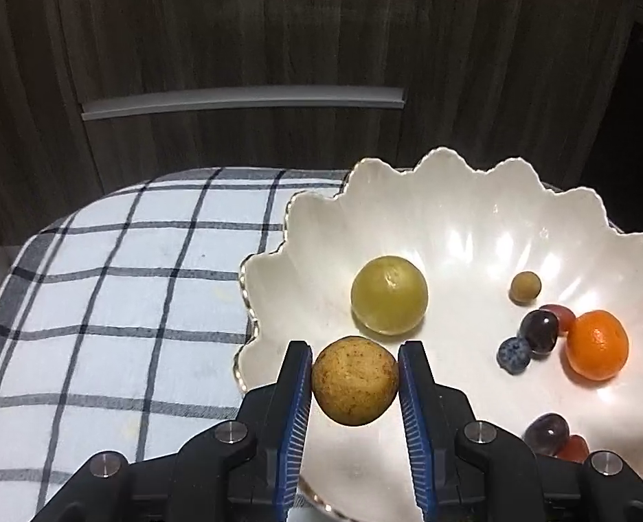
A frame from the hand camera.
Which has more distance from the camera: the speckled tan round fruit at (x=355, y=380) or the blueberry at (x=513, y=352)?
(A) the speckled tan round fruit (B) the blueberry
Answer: B
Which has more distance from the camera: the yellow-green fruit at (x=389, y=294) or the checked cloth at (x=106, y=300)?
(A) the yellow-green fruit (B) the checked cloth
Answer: B
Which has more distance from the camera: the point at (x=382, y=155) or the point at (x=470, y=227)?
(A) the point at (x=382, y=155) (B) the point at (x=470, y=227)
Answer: A
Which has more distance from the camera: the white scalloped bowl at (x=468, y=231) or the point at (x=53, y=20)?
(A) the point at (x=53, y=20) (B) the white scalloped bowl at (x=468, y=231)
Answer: A
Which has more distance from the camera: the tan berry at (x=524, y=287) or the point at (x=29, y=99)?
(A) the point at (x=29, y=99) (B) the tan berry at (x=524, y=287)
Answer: A
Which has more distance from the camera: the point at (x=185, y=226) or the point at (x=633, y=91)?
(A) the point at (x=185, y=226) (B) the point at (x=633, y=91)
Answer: B
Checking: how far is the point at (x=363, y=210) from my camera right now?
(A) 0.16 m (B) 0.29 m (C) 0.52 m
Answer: B
